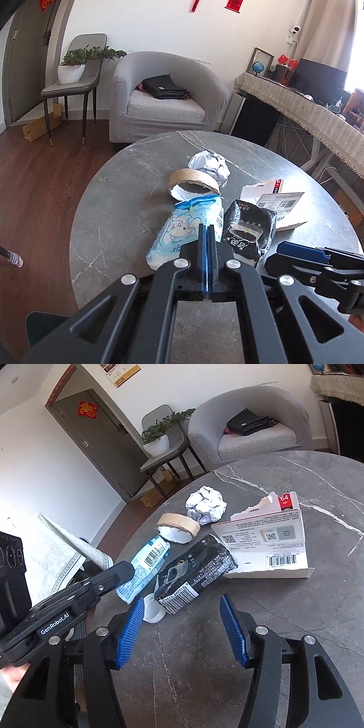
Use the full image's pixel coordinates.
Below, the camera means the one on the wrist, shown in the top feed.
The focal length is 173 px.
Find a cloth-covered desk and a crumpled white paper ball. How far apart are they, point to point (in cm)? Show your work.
Cloth-covered desk: at (320, 120), depth: about 76.4 cm
Crumpled white paper ball: at (211, 165), depth: about 21.1 cm
Offset in the image plane: about 72.1 cm
Depth offset = 76.4 - 21.1 = 55.3 cm
Straight-line distance = sqrt(offset in the image plane^2 + depth offset^2) = sqrt(72.1^2 + 55.3^2) = 90.9 cm
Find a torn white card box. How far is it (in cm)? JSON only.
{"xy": [275, 201], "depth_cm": 20.3}
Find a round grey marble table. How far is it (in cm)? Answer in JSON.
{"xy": [110, 210], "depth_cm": 15.8}
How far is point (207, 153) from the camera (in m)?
0.238
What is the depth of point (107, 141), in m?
1.096
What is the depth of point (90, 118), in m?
1.256
